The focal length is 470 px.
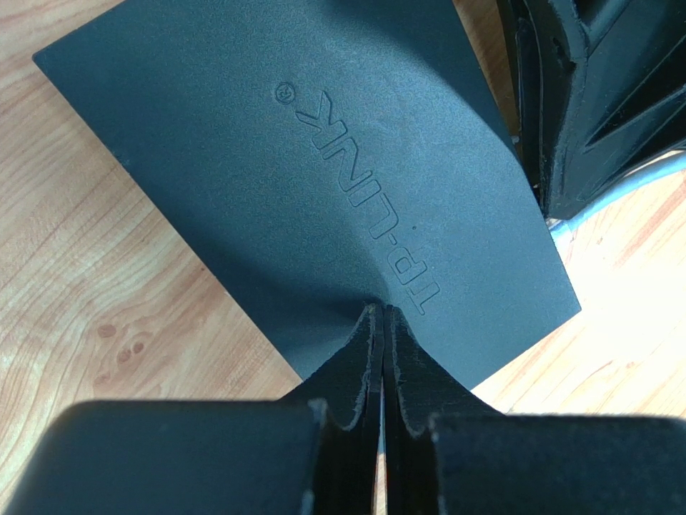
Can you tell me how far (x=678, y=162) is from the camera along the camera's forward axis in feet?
0.532

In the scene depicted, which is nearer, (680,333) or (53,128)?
(53,128)

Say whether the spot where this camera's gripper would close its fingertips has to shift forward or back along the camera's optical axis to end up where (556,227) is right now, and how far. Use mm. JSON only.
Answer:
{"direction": "forward", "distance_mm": 37}

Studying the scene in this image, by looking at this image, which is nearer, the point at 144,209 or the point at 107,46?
the point at 107,46

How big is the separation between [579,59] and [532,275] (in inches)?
3.28

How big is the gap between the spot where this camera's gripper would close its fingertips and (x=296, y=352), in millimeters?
30

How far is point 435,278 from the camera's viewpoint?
0.153 m

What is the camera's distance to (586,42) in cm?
9.5

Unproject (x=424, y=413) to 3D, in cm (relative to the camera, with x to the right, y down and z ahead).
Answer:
(1.2, 2.4, 7.0)

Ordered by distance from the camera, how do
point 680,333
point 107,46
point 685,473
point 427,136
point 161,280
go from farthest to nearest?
point 680,333 > point 161,280 > point 427,136 > point 107,46 > point 685,473

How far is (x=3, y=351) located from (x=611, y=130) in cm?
19.9

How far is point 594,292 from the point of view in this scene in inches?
7.99

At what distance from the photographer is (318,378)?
0.089 meters

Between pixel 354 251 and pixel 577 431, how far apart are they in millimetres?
115

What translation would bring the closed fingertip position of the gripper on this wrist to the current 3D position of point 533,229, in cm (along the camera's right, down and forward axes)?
(5.3, -3.0, 0.7)

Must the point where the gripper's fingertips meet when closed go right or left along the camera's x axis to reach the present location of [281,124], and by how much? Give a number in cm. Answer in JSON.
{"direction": "left", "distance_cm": 3.0}

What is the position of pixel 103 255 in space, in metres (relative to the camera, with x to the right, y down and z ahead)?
(-0.076, -0.001, 0.154)

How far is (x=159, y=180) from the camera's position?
127 millimetres

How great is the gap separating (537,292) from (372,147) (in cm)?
8.1

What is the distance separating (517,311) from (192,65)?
0.424 ft

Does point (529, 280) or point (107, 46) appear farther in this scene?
point (529, 280)

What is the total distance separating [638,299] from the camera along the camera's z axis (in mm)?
210

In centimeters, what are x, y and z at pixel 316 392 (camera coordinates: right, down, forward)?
(-0.4, 2.3, 8.1)

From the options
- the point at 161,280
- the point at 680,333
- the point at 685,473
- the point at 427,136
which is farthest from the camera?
the point at 680,333

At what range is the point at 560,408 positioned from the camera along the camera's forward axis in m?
0.221

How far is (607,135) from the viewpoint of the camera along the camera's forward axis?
0.128 meters

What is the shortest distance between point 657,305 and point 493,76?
0.473 feet
